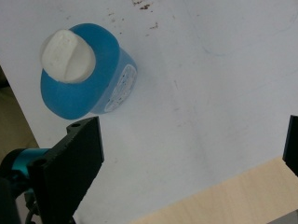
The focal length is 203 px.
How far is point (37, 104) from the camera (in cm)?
31.4
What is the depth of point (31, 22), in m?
0.306
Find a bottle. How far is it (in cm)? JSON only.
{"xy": [86, 70], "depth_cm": 13.7}
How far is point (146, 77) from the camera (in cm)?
32.4
